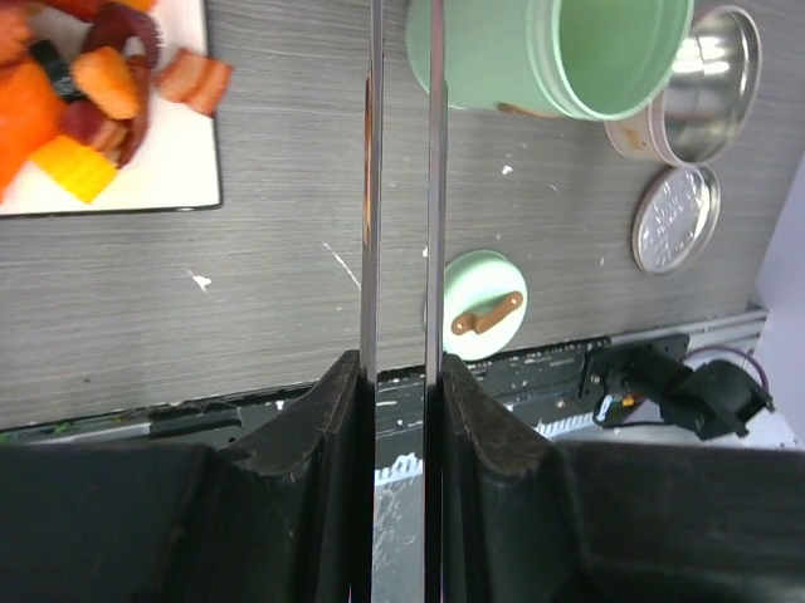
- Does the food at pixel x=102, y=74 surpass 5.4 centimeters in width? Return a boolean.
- False
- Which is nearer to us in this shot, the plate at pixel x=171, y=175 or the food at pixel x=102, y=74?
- The food
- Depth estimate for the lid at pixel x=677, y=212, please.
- 58.7 centimeters
